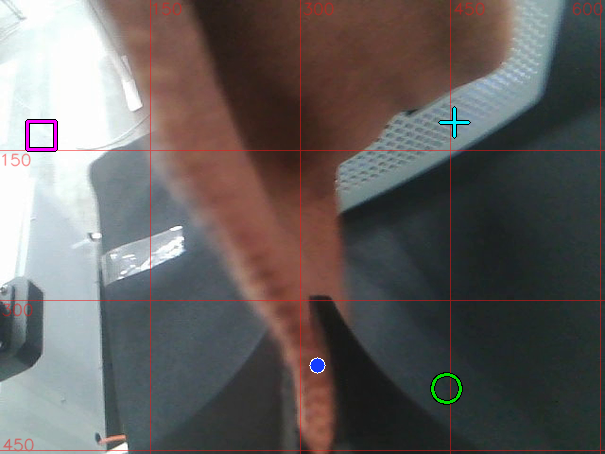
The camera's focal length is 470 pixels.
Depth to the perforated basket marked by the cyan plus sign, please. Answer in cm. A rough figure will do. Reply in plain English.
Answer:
Looks like 43 cm.
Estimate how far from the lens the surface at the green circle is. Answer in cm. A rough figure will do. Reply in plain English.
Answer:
The camera is 34 cm from the surface at the green circle.
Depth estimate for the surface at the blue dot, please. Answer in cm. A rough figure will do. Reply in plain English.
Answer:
I'd estimate 9 cm.
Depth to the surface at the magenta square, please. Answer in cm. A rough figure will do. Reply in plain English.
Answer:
I'd say 182 cm.
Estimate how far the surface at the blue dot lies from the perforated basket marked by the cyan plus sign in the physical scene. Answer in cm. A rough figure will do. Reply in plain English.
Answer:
39 cm or so.
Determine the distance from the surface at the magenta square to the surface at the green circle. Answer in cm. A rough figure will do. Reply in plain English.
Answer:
Roughly 189 cm in a straight line.
